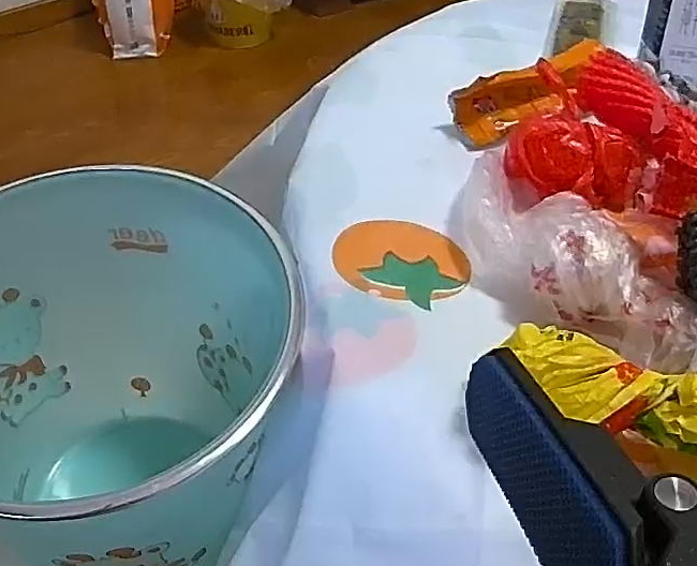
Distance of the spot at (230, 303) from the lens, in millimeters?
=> Roughly 398 mm.
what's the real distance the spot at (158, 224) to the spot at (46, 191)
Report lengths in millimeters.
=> I get 70 mm.
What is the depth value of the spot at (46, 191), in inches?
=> About 14.0 in.
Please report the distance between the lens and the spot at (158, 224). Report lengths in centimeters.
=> It's roughly 38.2 cm from the lens.
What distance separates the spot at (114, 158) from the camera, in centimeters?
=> Somewhere near 135.9 cm.
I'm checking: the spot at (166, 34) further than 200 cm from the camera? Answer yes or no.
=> no
